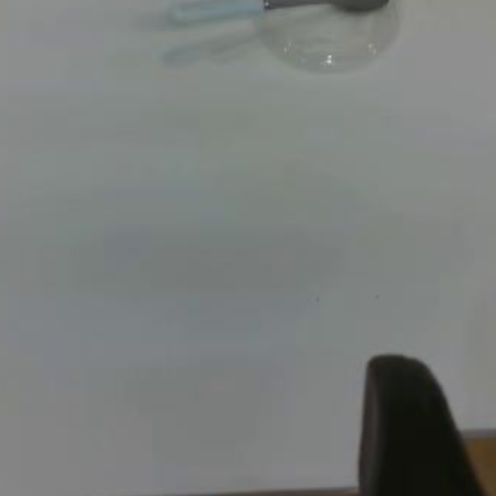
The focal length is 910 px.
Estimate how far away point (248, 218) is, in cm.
50.4
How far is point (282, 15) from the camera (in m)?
0.560
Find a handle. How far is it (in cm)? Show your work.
Position in the image: (207, 11)
Edges: (171, 14), (263, 5)
Apparent span = √((263 − 171)² + (14 − 5)²) = 92 px
Physical span ≈ 5.7 cm
Depth = focal length × physical span ÷ apparent span = 910 × 5.7 ÷ 92 = 56.4 cm
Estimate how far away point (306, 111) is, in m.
0.533
